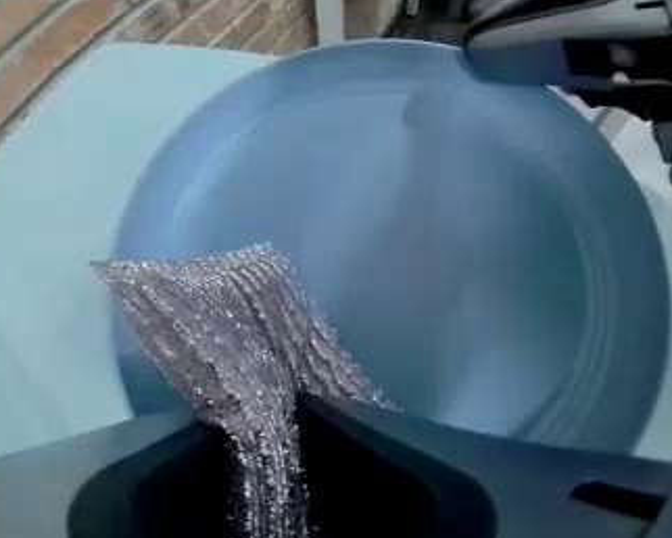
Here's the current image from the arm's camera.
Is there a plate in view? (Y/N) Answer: Y.
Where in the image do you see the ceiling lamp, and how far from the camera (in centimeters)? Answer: No ceiling lamp in this image.
